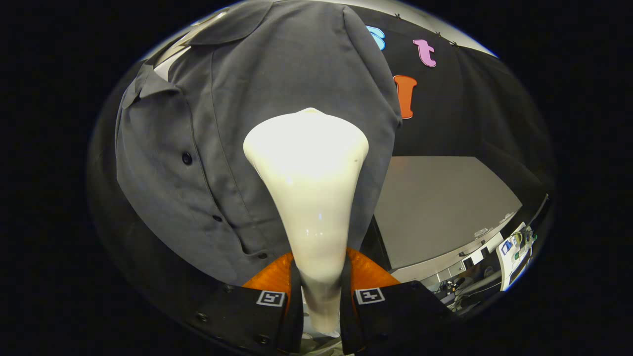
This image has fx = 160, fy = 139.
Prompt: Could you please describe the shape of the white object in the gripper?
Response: It has a wide, rounded top that tapers down to a narrower lower part.

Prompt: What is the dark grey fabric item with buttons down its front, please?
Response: A button-up shirt.

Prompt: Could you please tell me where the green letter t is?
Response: The t is pink, at the upper right.

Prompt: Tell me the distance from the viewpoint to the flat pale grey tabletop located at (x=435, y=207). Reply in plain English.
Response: I'd say 26.3 centimetres.

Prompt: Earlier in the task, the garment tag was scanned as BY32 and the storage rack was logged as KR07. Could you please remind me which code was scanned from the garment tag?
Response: The garment tag was scanned as BY32.

